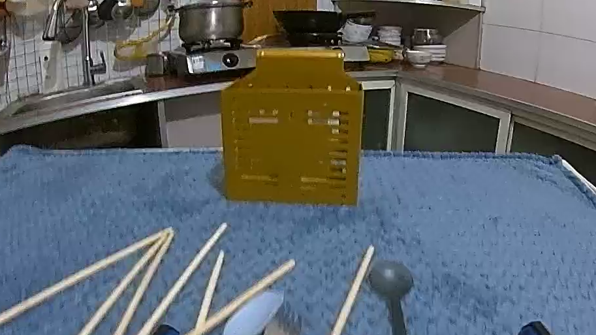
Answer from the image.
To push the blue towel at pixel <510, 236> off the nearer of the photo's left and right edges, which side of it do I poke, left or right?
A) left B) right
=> A
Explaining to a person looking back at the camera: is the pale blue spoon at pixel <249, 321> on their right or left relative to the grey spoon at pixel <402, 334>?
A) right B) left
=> A
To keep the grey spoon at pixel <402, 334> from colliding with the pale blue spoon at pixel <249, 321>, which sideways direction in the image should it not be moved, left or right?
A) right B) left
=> B
